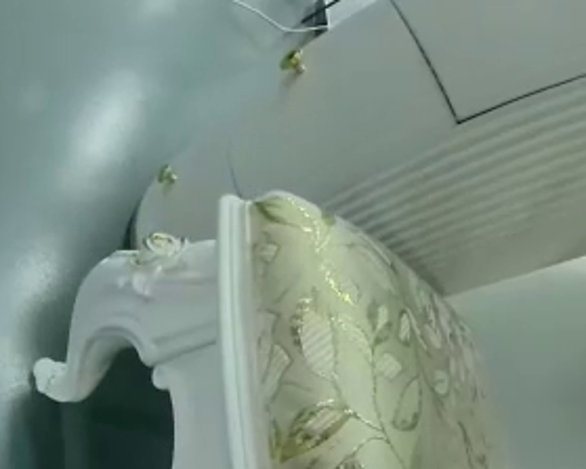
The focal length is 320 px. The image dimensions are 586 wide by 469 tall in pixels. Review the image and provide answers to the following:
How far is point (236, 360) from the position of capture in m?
0.078

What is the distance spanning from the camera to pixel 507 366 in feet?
1.557

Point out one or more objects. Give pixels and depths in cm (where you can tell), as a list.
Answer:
- stool [347,411]
- desk [563,114]: 18.8 cm

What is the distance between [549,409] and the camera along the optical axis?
0.383 meters

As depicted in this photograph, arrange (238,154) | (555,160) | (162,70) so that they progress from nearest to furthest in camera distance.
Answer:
(555,160) < (238,154) < (162,70)

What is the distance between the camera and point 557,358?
16.46 inches

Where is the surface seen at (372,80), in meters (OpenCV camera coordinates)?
(0.064, -0.135, 0.271)

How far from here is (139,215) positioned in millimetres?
495

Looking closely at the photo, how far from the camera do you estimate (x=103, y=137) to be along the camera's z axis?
566 mm

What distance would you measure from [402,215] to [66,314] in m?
0.436

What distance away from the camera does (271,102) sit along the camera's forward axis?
339 mm

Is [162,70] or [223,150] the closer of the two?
[223,150]

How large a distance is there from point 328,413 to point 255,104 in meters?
0.345

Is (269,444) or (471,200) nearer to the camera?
(269,444)

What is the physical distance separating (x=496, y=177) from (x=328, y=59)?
0.188 m

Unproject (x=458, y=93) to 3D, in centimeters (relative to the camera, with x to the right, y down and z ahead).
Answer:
(12.1, -11.6, 22.8)

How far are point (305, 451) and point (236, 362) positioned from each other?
0.095ft

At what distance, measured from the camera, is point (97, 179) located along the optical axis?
52.3 centimetres
